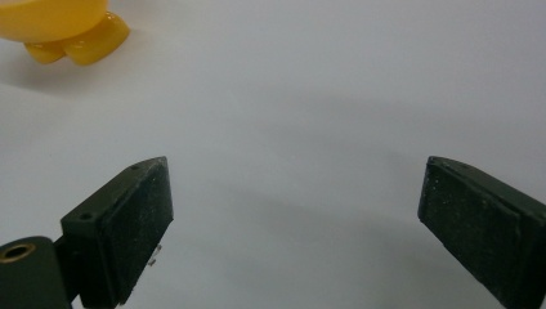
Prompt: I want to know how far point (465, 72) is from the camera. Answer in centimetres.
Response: About 14.9cm.

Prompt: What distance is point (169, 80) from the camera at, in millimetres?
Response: About 189mm.

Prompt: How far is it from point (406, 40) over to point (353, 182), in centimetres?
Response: About 10.1cm.

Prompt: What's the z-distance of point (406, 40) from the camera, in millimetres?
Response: About 168mm.

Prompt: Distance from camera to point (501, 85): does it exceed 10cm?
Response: Yes.

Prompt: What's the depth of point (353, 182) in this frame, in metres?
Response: About 0.129m.

